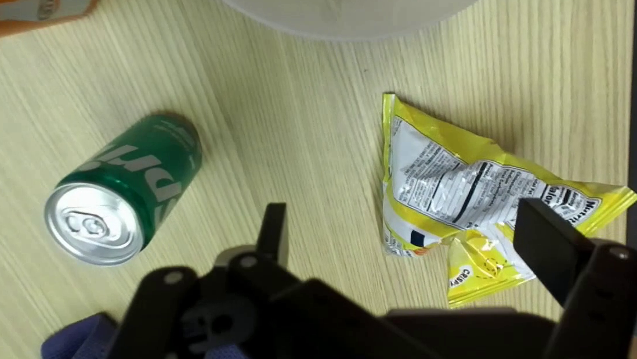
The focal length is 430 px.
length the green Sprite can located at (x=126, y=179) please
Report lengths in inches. 4.3 in
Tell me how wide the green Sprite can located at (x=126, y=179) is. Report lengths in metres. 0.056 m
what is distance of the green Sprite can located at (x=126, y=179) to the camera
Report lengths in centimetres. 22.6 cm
